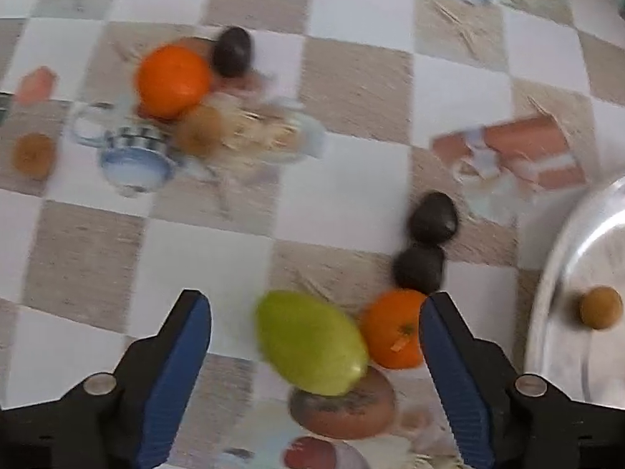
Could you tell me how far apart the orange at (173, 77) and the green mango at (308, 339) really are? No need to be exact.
6 in
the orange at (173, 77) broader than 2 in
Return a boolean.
false
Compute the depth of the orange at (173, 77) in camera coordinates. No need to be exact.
8 in
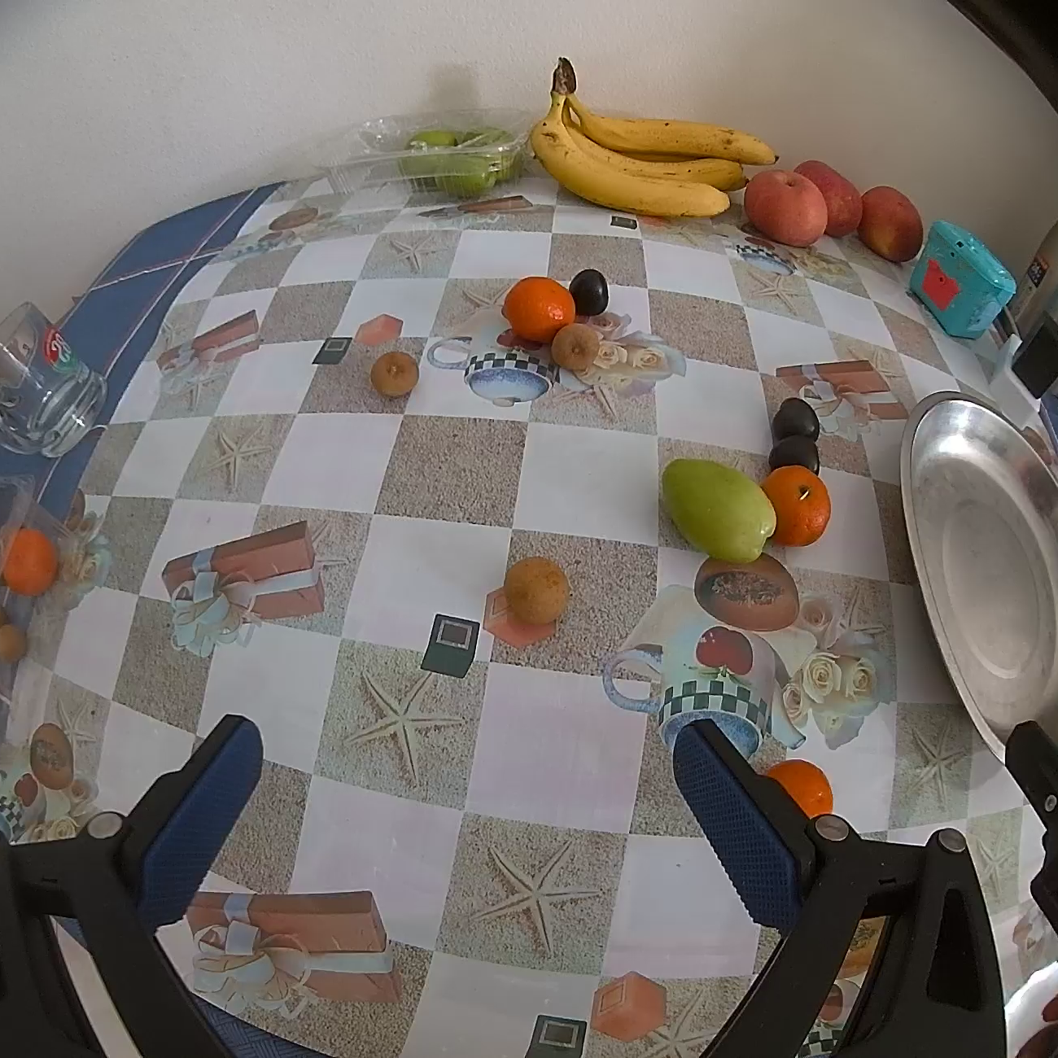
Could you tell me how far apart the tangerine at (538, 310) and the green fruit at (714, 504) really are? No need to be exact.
6 in
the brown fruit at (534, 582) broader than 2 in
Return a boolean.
false
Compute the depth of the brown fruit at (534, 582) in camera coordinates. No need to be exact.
8 in
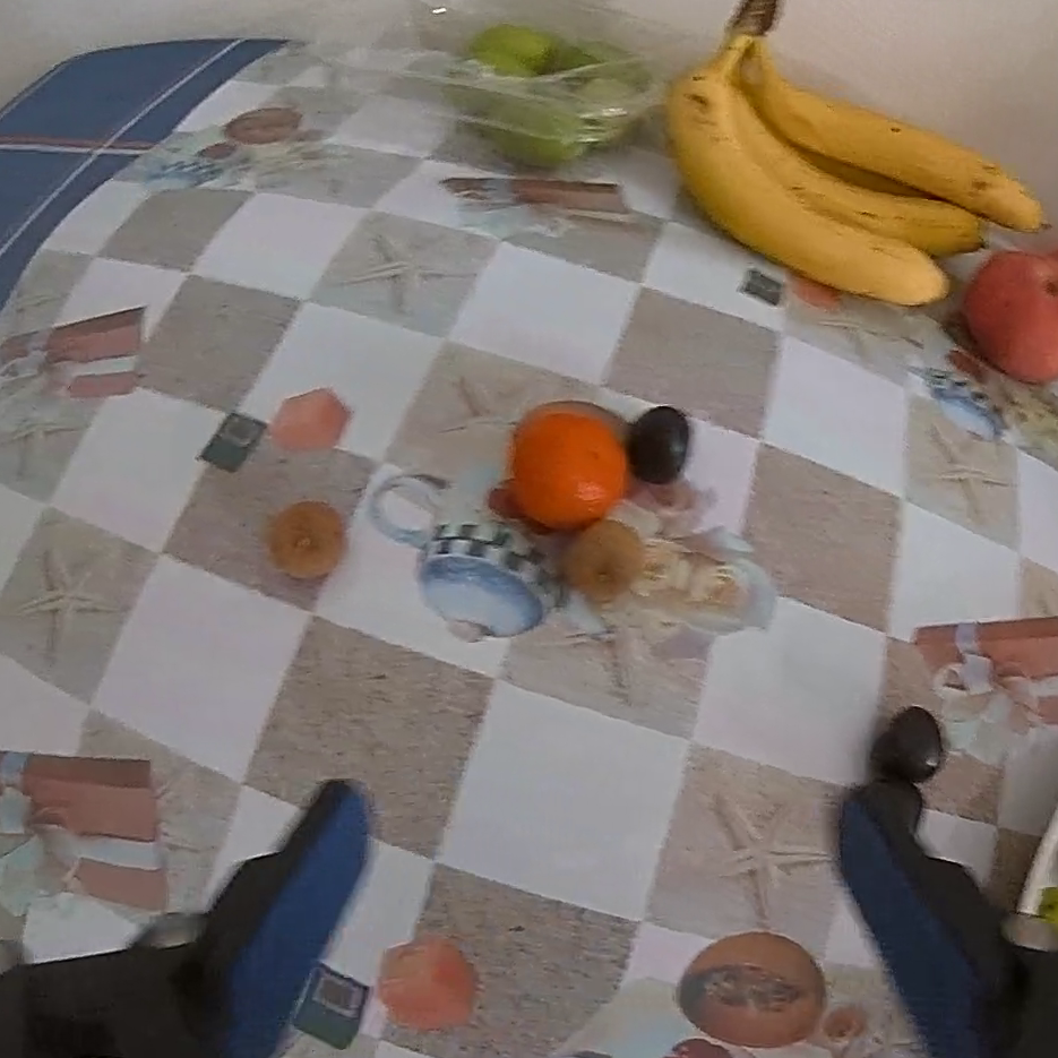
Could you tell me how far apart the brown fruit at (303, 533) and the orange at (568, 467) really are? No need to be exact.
3 in
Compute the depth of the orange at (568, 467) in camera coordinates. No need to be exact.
9 in
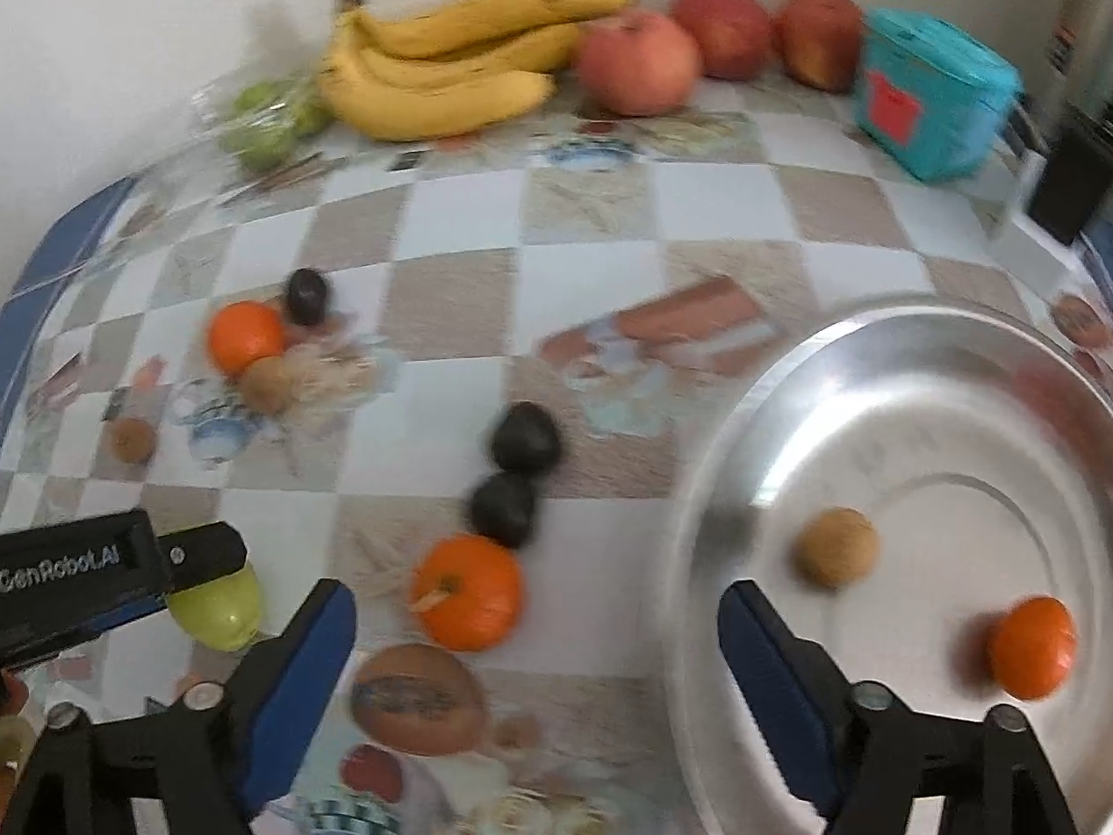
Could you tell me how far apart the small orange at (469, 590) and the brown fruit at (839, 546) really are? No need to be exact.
5 in
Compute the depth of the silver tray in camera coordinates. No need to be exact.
6 in
